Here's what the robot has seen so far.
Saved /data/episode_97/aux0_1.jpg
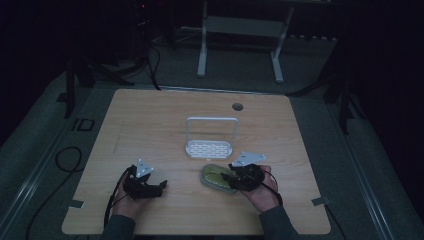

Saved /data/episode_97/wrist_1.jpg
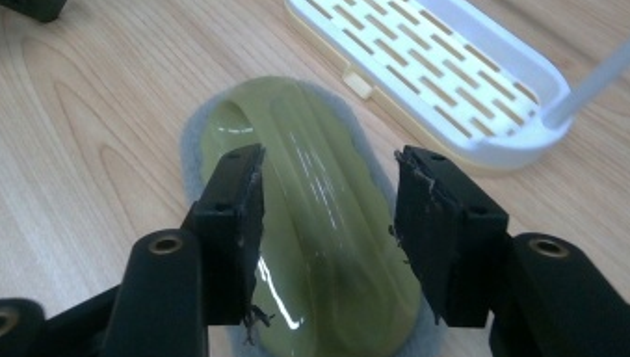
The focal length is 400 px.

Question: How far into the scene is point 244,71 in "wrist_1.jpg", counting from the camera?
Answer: 0.210 metres

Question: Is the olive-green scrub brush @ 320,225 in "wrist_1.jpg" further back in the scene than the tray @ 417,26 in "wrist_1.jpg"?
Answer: No

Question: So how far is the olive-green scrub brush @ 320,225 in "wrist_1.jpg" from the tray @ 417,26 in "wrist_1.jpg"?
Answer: 0.131 metres

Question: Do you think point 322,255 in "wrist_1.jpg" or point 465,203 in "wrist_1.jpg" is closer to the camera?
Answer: Point 465,203 in "wrist_1.jpg"

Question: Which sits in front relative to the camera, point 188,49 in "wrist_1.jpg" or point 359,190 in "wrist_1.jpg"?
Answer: Point 359,190 in "wrist_1.jpg"

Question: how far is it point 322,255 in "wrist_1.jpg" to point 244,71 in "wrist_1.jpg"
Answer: 0.110 metres

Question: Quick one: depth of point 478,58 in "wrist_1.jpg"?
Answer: 0.213 metres

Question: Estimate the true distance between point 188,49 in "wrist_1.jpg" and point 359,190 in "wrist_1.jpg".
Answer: 0.124 metres

